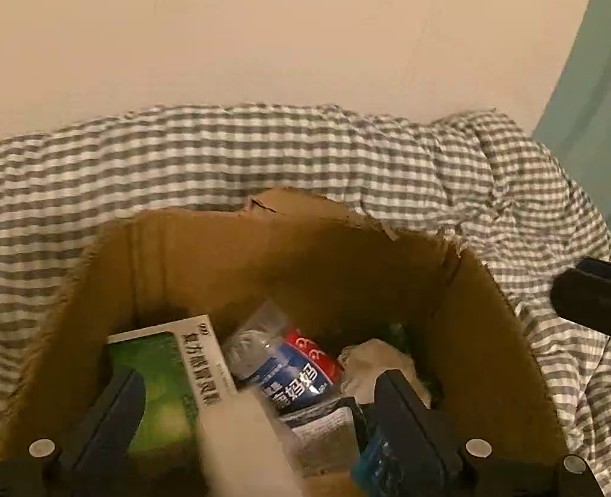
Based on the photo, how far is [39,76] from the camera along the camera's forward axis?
317 millimetres

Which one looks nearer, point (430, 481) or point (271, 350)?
point (430, 481)

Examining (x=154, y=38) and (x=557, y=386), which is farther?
(x=154, y=38)

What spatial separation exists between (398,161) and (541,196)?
0.957 feet

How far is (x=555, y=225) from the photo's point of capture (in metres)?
0.541

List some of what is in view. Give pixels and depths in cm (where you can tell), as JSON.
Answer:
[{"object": "green carton", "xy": [159, 388], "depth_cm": 20.4}, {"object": "white tape roll", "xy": [255, 466]}, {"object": "open cardboard box", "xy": [213, 250], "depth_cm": 25.7}]

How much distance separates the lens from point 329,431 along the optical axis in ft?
0.701

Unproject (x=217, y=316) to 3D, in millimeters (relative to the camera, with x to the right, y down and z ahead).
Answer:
(-70, 55, 287)

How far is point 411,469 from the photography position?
0.077 m

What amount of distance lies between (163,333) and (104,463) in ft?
0.577

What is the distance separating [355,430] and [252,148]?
1.022 ft

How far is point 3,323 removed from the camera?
10.10 inches

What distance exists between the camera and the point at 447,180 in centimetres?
49.4

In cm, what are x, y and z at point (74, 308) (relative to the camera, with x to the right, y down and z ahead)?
(-12.6, 3.2, 17.2)

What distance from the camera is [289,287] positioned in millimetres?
285

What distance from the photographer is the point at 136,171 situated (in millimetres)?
356

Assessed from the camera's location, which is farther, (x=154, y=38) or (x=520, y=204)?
(x=520, y=204)

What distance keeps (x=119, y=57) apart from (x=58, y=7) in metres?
0.103
